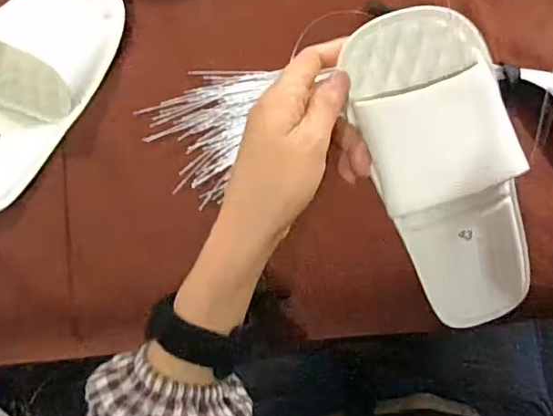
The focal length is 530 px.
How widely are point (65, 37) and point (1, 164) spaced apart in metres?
0.118

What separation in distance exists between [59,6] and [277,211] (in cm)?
31.4

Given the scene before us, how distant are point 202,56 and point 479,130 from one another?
10.64 inches

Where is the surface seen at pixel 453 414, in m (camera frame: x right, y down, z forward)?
(0.149, 0.173, 0.447)

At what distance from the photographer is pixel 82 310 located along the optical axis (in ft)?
1.343

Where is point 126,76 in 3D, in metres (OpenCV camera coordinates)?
(-0.130, -0.115, 0.459)

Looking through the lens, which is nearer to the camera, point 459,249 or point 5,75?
point 459,249

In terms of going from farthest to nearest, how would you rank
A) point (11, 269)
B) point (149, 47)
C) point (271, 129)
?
point (149, 47) > point (11, 269) > point (271, 129)

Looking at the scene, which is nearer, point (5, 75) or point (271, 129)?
point (271, 129)

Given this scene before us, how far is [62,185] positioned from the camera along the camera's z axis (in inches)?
16.94

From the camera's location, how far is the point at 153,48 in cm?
47.1

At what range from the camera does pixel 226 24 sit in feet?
1.619

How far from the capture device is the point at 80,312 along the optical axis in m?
0.409

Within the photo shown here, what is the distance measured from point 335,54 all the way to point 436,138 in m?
0.082

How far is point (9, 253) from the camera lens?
41.5 centimetres

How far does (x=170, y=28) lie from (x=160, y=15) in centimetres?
1.7

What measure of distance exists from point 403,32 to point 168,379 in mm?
247

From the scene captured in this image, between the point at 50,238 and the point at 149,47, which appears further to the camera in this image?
the point at 149,47

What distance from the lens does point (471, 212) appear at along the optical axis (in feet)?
1.194

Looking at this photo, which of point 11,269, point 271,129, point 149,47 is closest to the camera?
point 271,129

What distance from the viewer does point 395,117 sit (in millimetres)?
321

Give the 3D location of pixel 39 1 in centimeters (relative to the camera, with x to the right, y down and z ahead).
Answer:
(-20.7, -18.1, 46.4)

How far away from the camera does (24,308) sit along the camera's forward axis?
0.413 metres
